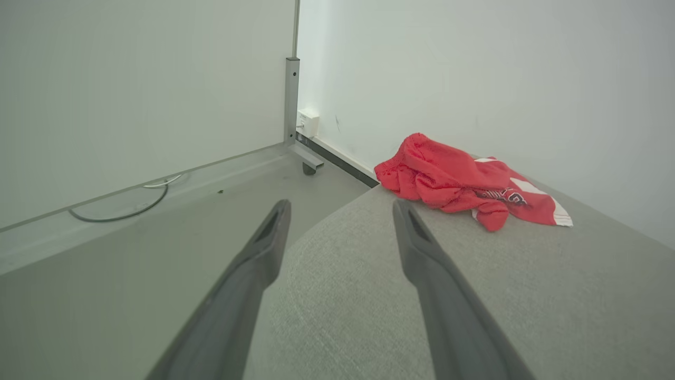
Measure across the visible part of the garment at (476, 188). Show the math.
Actual size ~ 26.5 cm
Opposite edges: (393, 157), (572, 224)
Apparent size = sqrt((572 - 393)**2 + (224 - 157)**2) = 191 px
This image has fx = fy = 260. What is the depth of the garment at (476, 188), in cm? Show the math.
Distance = focal length * actual size / apparent size = 260 * 26.5 / 191 = 36.1 cm
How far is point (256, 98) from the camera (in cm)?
79.1
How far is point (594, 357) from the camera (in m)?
0.21
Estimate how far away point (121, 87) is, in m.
0.53
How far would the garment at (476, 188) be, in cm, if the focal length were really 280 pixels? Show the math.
Distance = focal length * actual size / apparent size = 280 * 26.5 / 191 = 38.8 cm
